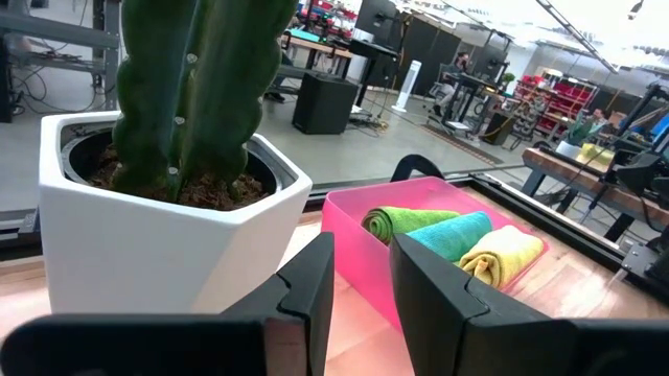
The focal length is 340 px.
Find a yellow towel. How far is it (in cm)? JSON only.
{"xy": [505, 251], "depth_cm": 32.6}
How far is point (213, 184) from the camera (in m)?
0.19
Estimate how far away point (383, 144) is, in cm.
348.7
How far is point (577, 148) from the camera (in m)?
1.39
